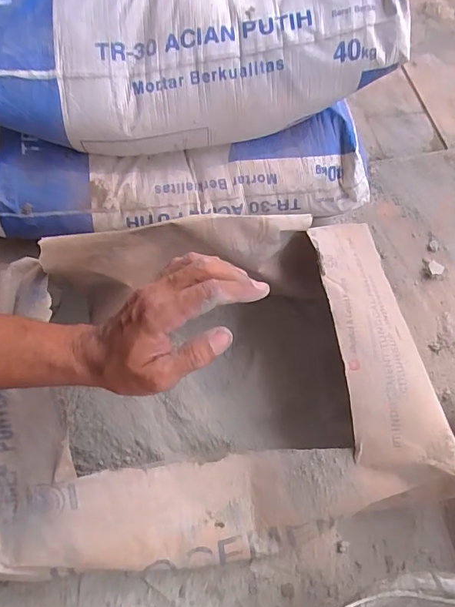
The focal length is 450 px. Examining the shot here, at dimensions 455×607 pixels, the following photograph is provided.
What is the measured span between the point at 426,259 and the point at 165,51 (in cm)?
53.5

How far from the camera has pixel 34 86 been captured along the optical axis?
0.547 m

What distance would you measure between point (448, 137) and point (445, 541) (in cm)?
73.4

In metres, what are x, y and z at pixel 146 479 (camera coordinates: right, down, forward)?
(-0.094, 0.203, 0.518)

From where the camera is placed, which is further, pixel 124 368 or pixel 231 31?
pixel 231 31

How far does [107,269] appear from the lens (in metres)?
0.495

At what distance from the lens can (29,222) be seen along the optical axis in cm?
64.3

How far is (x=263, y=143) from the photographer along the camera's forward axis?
0.660 meters

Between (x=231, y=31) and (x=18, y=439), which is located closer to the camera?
(x=18, y=439)

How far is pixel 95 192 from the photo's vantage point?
64.2 cm

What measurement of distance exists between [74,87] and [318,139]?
0.343 m

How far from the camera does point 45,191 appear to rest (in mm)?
622

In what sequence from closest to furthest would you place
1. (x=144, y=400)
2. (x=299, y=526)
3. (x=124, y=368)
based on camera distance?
(x=124, y=368), (x=299, y=526), (x=144, y=400)

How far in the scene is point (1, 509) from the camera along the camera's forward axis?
1.556 feet

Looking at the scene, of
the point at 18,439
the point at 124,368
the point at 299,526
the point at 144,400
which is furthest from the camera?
the point at 144,400

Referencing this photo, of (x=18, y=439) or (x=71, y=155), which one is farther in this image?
(x=71, y=155)

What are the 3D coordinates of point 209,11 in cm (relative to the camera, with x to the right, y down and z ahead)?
(-2.2, -34.3, 52.7)

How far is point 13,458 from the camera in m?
0.483

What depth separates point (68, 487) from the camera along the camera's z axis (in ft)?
1.546

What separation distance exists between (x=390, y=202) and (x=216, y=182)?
0.362m

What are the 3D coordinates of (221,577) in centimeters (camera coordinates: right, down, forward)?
(-0.8, 33.5, 55.2)

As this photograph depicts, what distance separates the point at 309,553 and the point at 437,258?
522mm

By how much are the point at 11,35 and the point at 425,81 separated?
0.886 m
